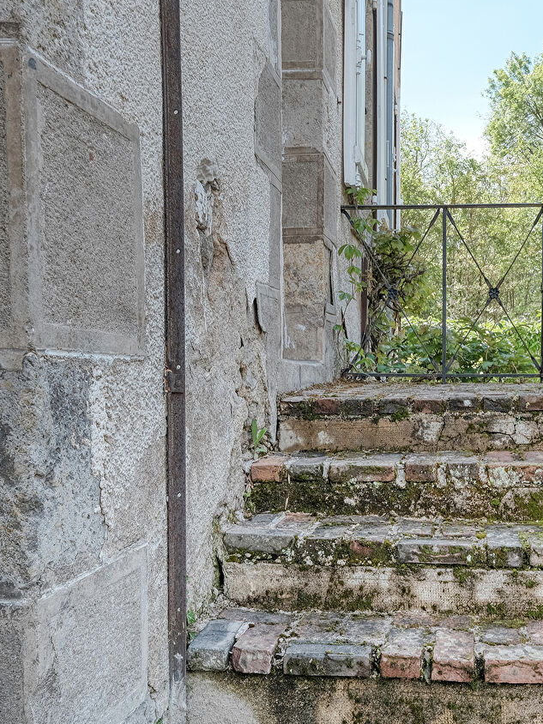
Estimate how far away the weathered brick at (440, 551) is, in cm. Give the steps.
Edge pixels: (397, 551), (482, 551)
True size ≈ 22.7 cm
Size in the image = 482 - 397 = 85 px
Focal length ≈ 750 px
Depth = focal length × true size / size in the image = 750 × 22.7 / 85 = 200.3 cm
